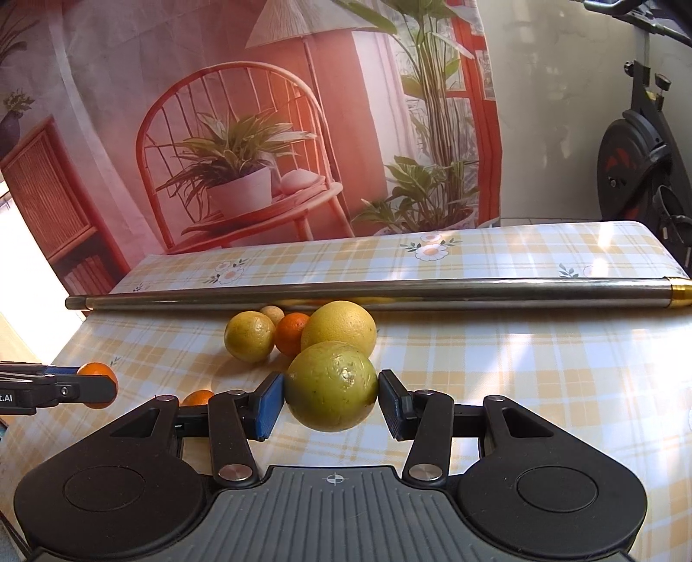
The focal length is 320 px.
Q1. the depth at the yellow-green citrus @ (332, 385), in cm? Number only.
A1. 11.8

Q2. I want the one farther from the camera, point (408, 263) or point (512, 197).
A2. point (512, 197)

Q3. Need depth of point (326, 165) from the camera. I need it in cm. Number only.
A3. 67.3

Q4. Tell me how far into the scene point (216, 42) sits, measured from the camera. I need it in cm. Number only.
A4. 44.0

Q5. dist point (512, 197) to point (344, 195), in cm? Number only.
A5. 82.6

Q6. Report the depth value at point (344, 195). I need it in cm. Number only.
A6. 73.1

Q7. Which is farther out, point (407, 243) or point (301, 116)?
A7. point (301, 116)

